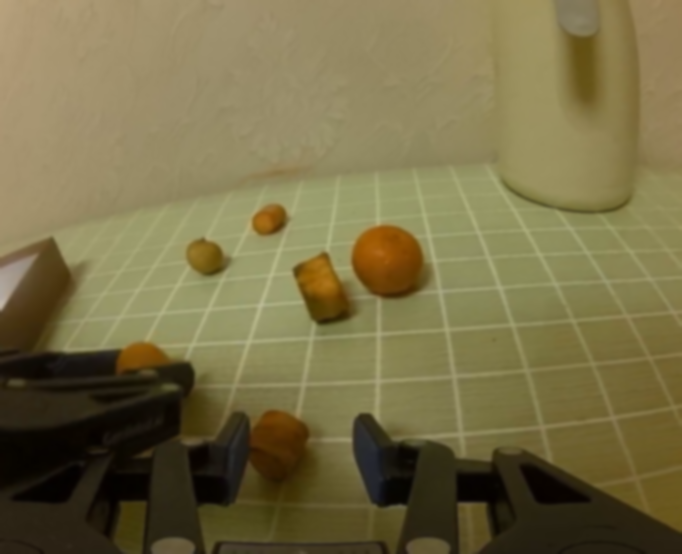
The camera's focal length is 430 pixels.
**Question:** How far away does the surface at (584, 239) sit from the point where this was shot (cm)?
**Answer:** The depth is 28.7 centimetres.

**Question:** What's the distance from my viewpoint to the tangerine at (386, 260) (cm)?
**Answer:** Approximately 24.6 centimetres.

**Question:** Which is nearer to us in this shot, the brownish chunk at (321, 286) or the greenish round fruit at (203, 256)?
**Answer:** The closer one is the brownish chunk.

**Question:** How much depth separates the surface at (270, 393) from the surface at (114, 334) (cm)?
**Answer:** The surface at (114, 334) is farther by 6.2 centimetres.

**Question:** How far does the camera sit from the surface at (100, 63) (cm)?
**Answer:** 39.6 centimetres.

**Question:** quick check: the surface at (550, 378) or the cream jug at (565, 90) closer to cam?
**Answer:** It's the surface at (550, 378).

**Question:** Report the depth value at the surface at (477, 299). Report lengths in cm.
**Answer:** Estimated at 25.0 centimetres.

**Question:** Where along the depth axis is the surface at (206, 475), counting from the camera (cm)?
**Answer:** Depth: 8.7 centimetres.

